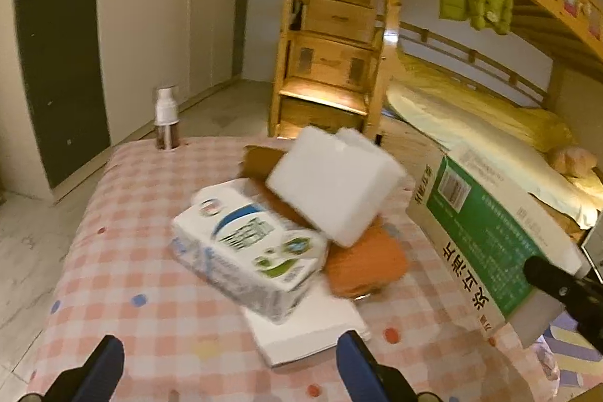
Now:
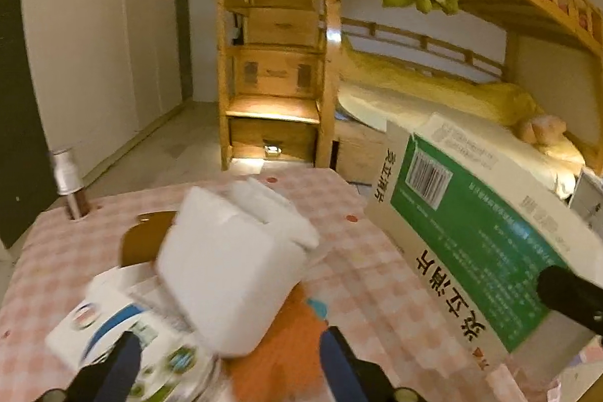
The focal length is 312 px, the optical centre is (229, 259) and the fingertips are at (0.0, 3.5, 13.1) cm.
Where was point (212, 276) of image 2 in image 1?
[331, 184]
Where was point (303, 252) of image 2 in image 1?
[395, 178]
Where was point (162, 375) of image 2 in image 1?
[283, 254]
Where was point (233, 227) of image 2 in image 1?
[350, 153]
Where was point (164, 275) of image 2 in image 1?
[277, 187]
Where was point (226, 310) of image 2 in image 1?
[342, 208]
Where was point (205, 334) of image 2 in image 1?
[322, 226]
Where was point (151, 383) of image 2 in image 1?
[275, 258]
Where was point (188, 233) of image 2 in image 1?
[306, 156]
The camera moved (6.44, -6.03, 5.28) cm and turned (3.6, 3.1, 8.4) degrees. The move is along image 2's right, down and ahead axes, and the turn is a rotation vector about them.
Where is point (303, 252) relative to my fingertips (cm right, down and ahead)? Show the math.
Same point in image 1: (395, 178)
Lens distortion: too large to triangulate
Depth ≈ 15.6 cm
Right of the camera = (x - centre x) · depth / focal length = (303 - 229) · 15.6 / 312 = 3.7 cm
Down from the camera = (y - centre y) · depth / focal length = (252 - 259) · 15.6 / 312 = -0.4 cm
From the fingertips = (right, down, depth) - fingertips = (3.7, -0.4, 15.6) - (0.0, 3.5, 13.1) = (3.7, -3.9, 2.5) cm
Between the fingers? no
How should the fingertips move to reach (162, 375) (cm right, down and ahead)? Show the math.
Same point in image 1: (283, 254)
Lens distortion: too large to triangulate
Depth ≈ 16.5 cm
Right of the camera ≈ -3.8 cm
Down from the camera ≈ 6.6 cm
From the fingertips = (right, down, depth) - fingertips = (-3.8, 6.6, 16.5) - (0.0, 3.5, 13.1) = (-3.8, 3.1, 3.4) cm
Between the fingers? no
